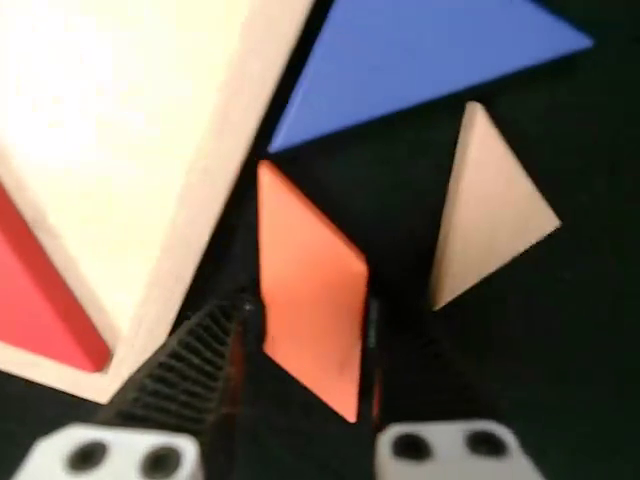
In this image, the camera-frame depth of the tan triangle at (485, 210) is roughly 4 in.
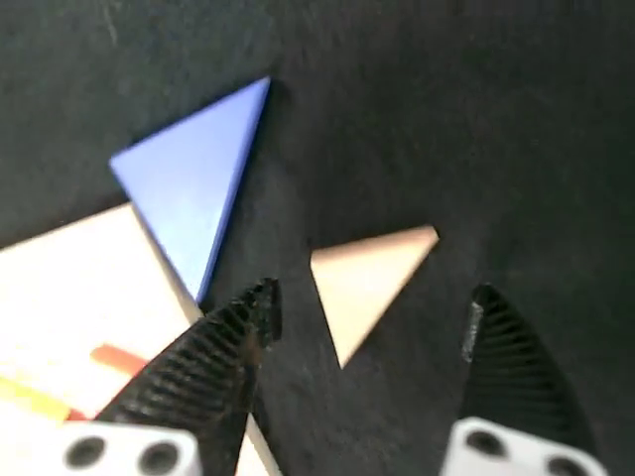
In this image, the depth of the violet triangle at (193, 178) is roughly 5 in.
